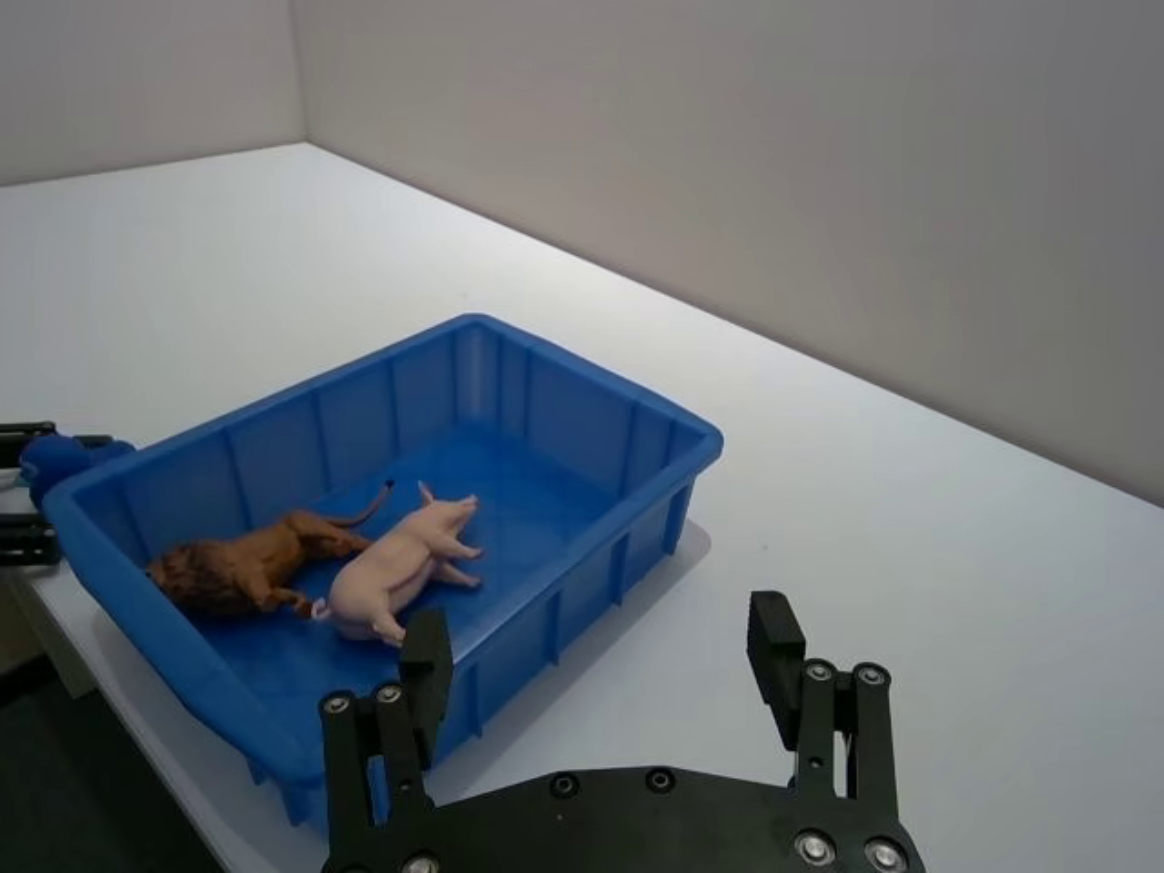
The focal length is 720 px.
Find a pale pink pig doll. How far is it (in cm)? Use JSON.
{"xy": [373, 586], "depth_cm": 31.3}
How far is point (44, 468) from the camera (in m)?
0.34
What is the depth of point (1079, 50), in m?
0.40
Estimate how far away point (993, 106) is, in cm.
43.5
